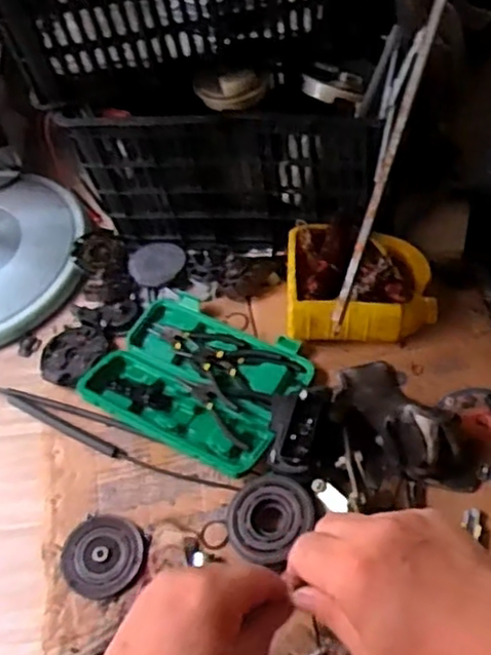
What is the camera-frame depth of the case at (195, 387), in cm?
100.6
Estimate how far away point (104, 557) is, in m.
0.875
